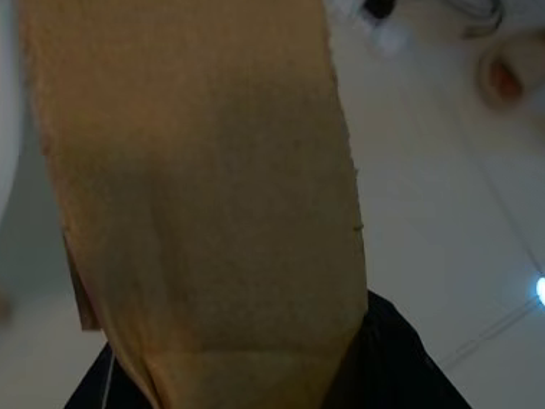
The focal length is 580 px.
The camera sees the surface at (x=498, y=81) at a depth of 40.3 inches.
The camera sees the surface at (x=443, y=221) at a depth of 34.7 inches.
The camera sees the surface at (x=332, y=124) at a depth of 3.6 inches.
